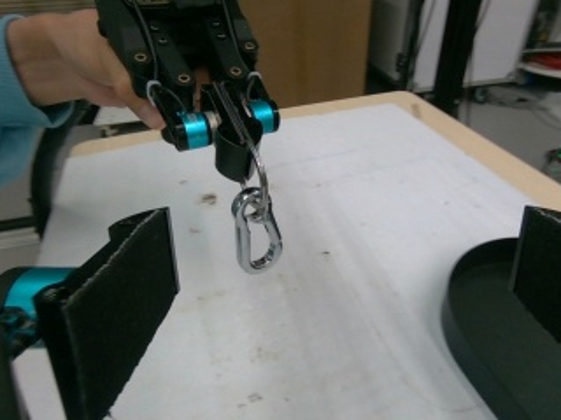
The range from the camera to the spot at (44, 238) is 40.0 centimetres.
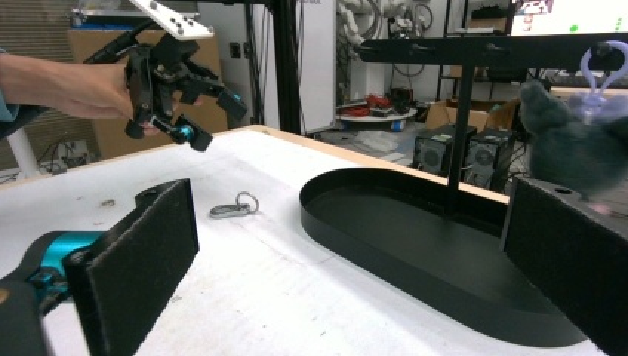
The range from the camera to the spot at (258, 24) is 175.7 centimetres.
